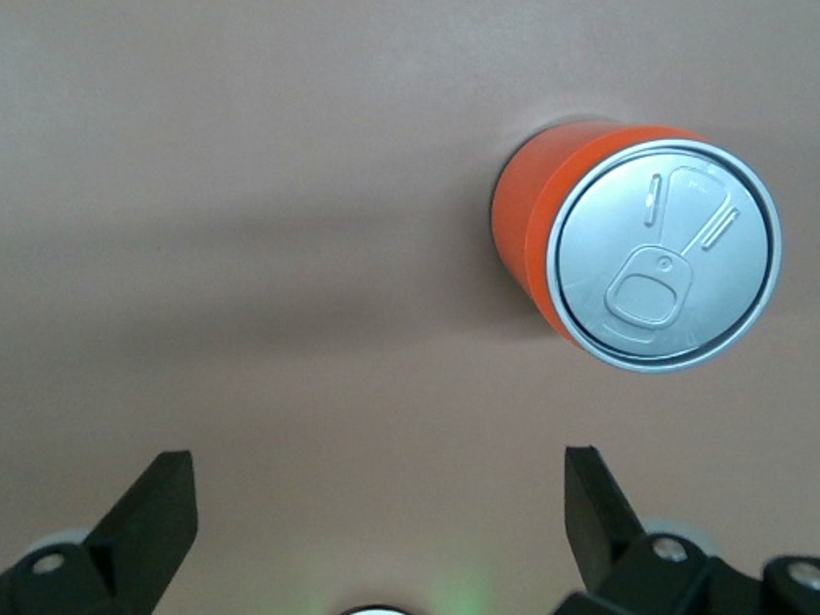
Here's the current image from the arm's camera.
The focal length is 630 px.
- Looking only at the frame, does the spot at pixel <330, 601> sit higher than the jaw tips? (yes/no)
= no
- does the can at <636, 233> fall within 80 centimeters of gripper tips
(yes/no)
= yes
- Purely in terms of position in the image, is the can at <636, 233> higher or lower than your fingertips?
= higher
